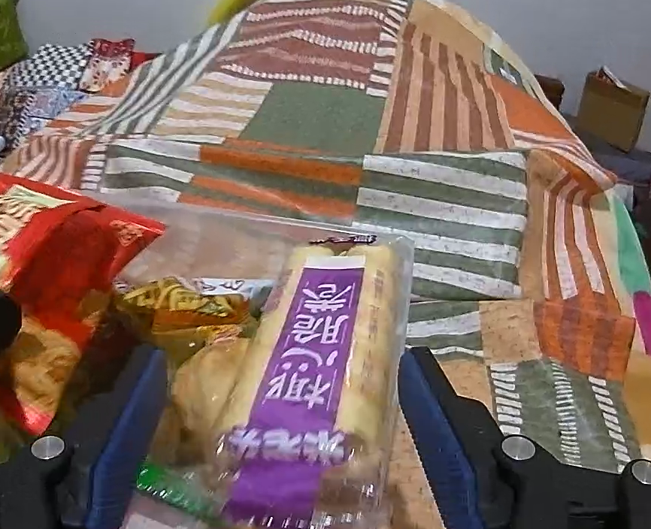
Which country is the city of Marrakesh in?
Marrakesh is in Morocco.
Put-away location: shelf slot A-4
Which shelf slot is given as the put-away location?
Shelf slot A-4
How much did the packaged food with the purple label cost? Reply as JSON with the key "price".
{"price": "can't tell from the photo"}
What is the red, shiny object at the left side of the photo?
It is a red snack bag.
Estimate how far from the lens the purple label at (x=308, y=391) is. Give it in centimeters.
12
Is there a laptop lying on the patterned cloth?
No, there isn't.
